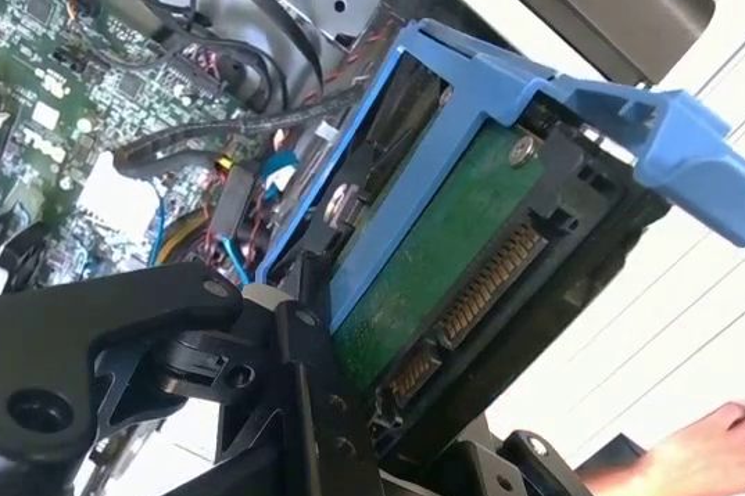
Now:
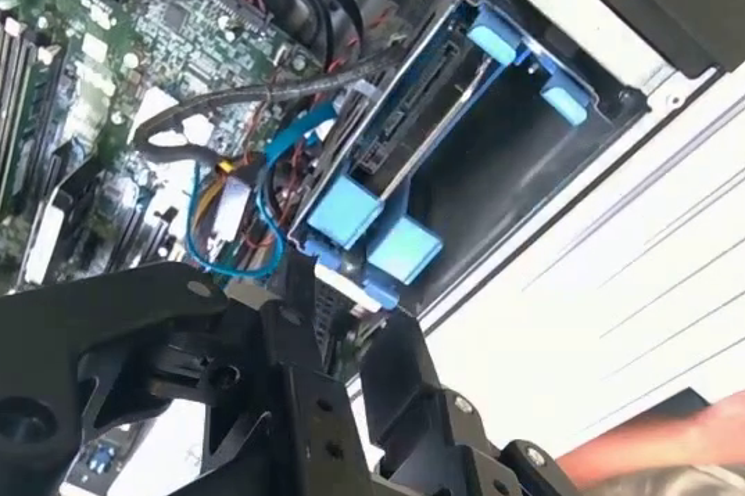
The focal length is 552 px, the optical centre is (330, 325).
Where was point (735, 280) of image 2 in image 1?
[657, 317]
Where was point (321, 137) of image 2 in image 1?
[280, 188]
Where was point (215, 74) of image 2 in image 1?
hidden
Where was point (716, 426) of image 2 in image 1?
[656, 469]
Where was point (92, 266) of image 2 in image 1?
hidden
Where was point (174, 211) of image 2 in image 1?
hidden
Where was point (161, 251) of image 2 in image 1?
hidden
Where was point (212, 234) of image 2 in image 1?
hidden
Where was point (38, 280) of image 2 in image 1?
out of view
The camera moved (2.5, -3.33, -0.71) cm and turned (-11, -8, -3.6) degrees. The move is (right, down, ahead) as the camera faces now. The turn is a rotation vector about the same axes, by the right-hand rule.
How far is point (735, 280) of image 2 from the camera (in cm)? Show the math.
Match in image 1: (657, 317)
Lens distortion: small
With the camera's turn undone = (657, 317) rotated by (11, 8, 3.6) degrees = (783, 229)
Disparity in y = 229 − 280 = -51 px
Pixels from centre = 229 − 325 = -96 px
Depth = (focal length × move down − pixels from centre × move ahead) ÷ disparity = (552 × (-3.33) − (-96) × (-0.71)) ÷ (-51) = (-1838.16 − 68.16) ÷ (-51) = -1906.32 ÷ (-51) = 37.4 cm
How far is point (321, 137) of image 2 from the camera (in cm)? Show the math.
Match in image 1: (280, 188)
Lens distortion: small
With the camera's turn undone = (280, 188) rotated by (11, 8, 3.6) degrees = (369, 68)
Disparity in y = 68 − 137 = -69 px
Pixels from centre = 68 − 325 = -257 px
Depth = (focal length × move down − pixels from centre × move ahead) ÷ disparity = (552 × (-3.33) − (-257) × (-0.71)) ÷ (-69) = (-1838.16 − 182.47) ÷ (-69) = -2020.63 ÷ (-69) = 29.3 cm
